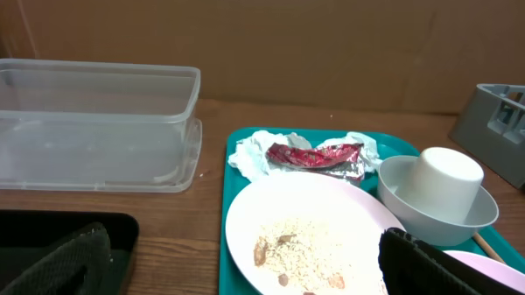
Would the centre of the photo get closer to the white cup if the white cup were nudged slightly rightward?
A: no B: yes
A
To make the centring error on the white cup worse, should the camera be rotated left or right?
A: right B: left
B
